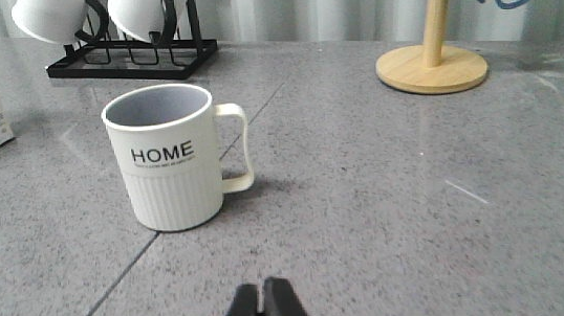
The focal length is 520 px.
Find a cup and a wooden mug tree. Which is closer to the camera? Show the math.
Cup: at (161, 129), depth: about 35.6 cm
Wooden mug tree: at (431, 67), depth: about 61.0 cm
Comparison: 35.6 < 61.0
Closer to the camera: cup
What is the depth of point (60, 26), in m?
0.692
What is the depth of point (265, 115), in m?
0.579
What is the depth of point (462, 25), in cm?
73.0
